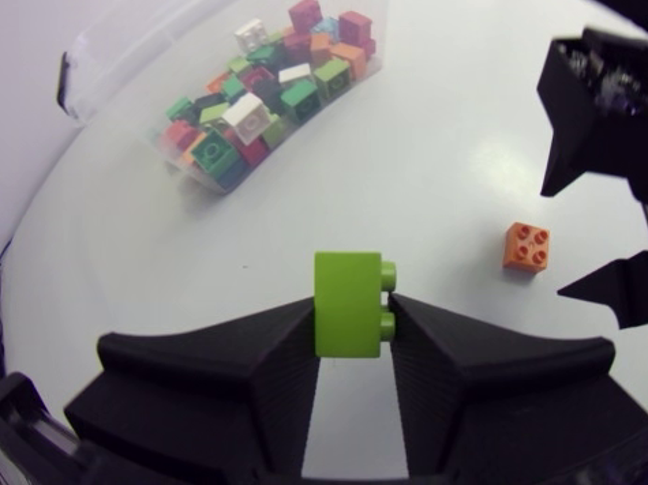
> the container seen at column 221, row 113 further than 10 centimeters from cam
Yes.
> What's the distance from my viewpoint to the surface at column 480, row 210 (centimetres)? Digits only.
22.8
> Is the surface at column 336, row 214 or is the surface at column 328, row 305 the farther one from the camera?
surface at column 336, row 214
> Distance, the container seen at column 221, row 113 to the surface at column 480, row 210 (centimetres)? Digits only.
21.8
